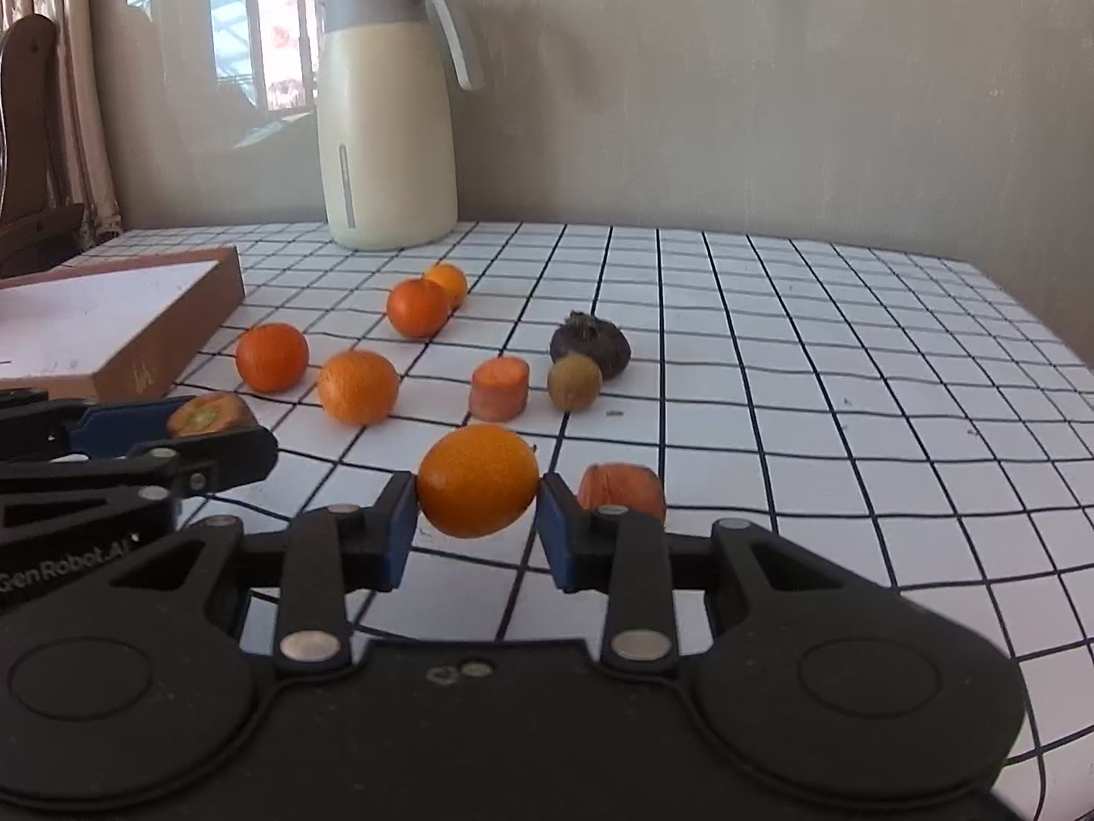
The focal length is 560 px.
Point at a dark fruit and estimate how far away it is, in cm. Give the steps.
Pixel: (589, 335)
Endpoints: (555, 331), (629, 359)
Apparent size = √((629 − 555)² + (359 − 331)²) = 79 px
Physical size ≈ 4.2 cm
Distance from the camera = focal length × physical size ÷ apparent size = 560 × 4.2 ÷ 79 = 29.8 cm
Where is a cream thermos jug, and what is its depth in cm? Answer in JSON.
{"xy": [384, 101], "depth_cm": 46.8}
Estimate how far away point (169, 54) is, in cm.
64.8
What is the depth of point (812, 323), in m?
0.34
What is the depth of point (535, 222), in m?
0.62
